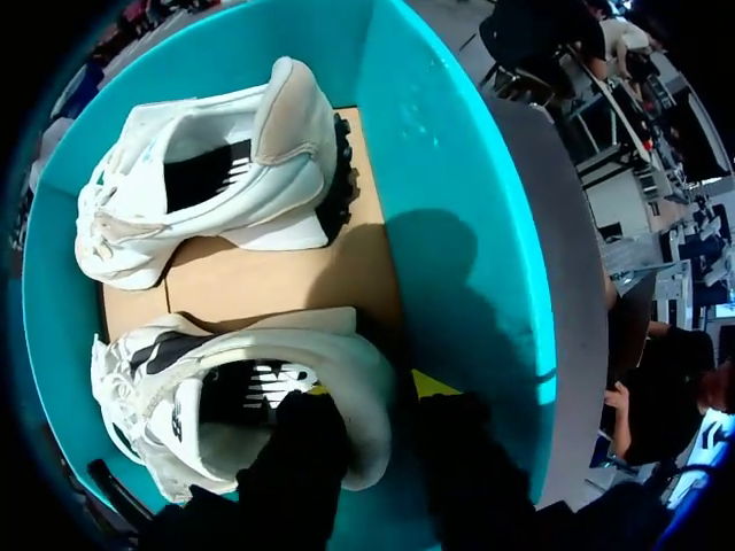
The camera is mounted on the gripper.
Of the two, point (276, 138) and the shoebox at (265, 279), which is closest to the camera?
point (276, 138)
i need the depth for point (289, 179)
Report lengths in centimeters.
9.6
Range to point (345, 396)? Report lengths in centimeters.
7.3
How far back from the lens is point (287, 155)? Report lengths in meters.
0.084
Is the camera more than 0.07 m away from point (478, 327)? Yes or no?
yes
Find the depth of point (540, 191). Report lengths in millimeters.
234
